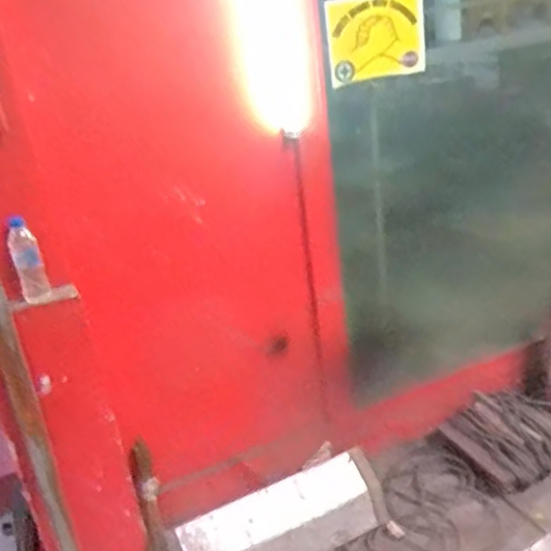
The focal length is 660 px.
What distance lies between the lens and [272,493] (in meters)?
1.812

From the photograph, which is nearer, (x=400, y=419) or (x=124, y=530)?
(x=124, y=530)

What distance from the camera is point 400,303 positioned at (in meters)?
2.056

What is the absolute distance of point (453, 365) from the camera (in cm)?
207.0

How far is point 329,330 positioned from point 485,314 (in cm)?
54.2

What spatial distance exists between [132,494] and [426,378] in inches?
37.43

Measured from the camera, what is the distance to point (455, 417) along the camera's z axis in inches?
81.19

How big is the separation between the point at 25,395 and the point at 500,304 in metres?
1.456

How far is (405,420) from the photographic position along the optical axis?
2032mm

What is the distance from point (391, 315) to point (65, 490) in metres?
1.064

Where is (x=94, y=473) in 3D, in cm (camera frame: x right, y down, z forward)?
(-45.6, 50.2, 164.6)

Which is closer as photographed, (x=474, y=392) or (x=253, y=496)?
(x=253, y=496)

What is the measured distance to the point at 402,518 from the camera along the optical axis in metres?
1.839

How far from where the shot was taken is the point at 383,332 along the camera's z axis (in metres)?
2.025

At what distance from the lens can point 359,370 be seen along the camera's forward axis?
1.987 m

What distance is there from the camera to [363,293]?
2.016m

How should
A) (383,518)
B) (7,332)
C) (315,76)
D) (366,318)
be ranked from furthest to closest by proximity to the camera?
(366,318)
(383,518)
(315,76)
(7,332)

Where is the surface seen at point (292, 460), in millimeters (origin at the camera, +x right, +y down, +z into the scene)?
(49, 542, 1899)

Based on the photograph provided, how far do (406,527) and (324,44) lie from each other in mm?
1301

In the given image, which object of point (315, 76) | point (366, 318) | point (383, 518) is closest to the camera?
point (315, 76)

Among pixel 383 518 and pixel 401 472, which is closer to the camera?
pixel 383 518

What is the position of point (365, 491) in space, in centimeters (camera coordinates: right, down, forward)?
(24.9, 59.4, 177.7)

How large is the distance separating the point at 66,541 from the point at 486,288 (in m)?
1.461
